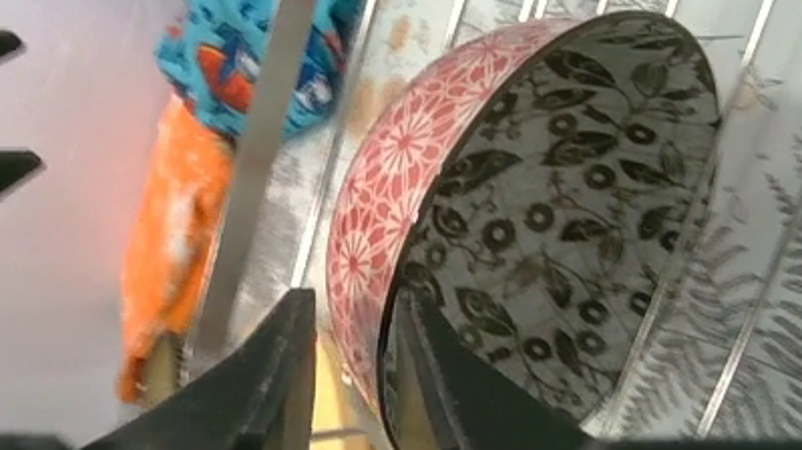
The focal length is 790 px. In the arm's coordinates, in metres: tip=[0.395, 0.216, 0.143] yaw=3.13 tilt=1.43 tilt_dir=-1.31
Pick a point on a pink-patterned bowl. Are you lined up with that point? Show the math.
Pink-patterned bowl: at (519, 189)
Going straight down, the gripper lands at: (369, 307)
Gap right in the image: about -0.027 m (measured in the arm's xy plane; from this camera angle, the point appears right of the landing spot)
Gap up in the image: about 0.048 m
Image right, in the arm's axes = (cos(yaw), sin(yaw)) = (cos(3.13), sin(3.13)) = (-1.000, 0.012)
Image up, in the arm's axes = (-sin(yaw), cos(yaw)) = (-0.012, -1.000)
Move = gap right * image right + gap up * image up = -0.027 * (-1.000, 0.012) + 0.048 * (-0.012, -1.000) = (0.026, -0.048) m
New position = tip + move = (0.395, 0.216) + (0.026, -0.048) = (0.421, 0.168) m
Distance to move = sqrt(0.026^2 + (-0.048)^2) = 0.055 m
Lined up (within 0.02 m)? 0.055 >= 0.02, so no
